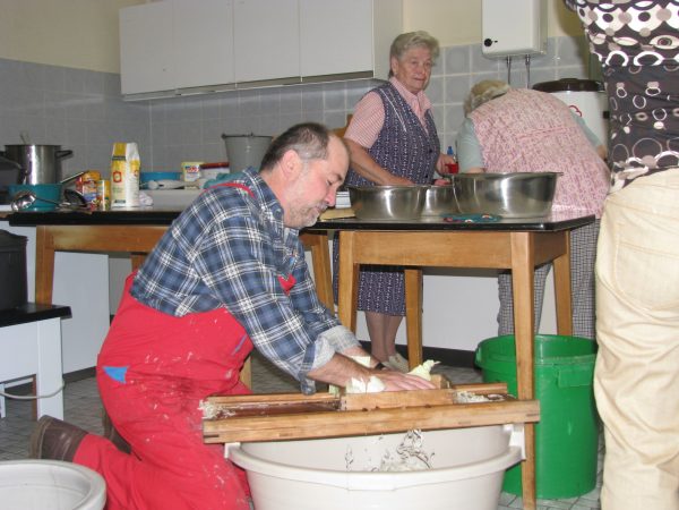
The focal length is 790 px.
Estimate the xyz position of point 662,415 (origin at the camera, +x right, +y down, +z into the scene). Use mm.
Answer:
(540, 267, 1322)

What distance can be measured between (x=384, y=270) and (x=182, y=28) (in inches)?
96.5

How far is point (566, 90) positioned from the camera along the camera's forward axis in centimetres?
358

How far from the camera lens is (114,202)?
10.7 ft

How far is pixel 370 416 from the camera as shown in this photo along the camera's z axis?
1.37m

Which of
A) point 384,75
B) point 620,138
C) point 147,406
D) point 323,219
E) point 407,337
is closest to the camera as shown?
point 620,138

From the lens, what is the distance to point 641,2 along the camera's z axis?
131cm

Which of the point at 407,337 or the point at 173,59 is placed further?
the point at 173,59

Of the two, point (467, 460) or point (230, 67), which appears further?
point (230, 67)

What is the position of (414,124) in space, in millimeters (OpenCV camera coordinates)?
(324, -563, 3408)

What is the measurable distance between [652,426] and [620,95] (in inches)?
22.5

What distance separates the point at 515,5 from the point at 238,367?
8.80ft

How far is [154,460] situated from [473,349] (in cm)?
231

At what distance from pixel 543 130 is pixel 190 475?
1670 millimetres

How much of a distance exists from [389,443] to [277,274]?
44 centimetres

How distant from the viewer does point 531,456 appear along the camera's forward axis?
2.09 meters

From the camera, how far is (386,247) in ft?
7.58

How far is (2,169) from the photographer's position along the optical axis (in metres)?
3.55

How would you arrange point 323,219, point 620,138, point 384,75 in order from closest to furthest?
point 620,138
point 323,219
point 384,75

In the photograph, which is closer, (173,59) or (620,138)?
(620,138)

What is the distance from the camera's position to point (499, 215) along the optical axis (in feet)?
7.45

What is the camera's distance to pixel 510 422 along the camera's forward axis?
143 cm

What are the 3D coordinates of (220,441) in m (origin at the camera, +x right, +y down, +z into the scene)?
(-0.21, 0.33, 1.39)
